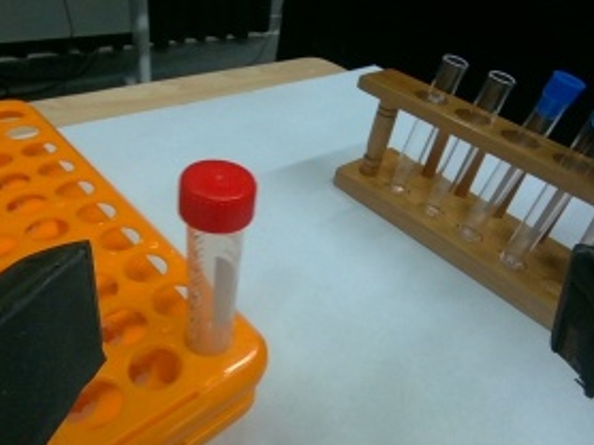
1. If a detector's box for the test tube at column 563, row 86 landed squarely on the ribbed red screw cap at column 216, row 185, is the box displaced to the left or right of where it belongs?
left
2. Suppose the ribbed red screw cap at column 216, row 185 is dragged straight away from the test tube. Which way does it move in the camera's view, left or right?
left
3. Is the claim 'the ribbed red screw cap at column 216, row 185 is nearer the camera than the test tube' true?
yes
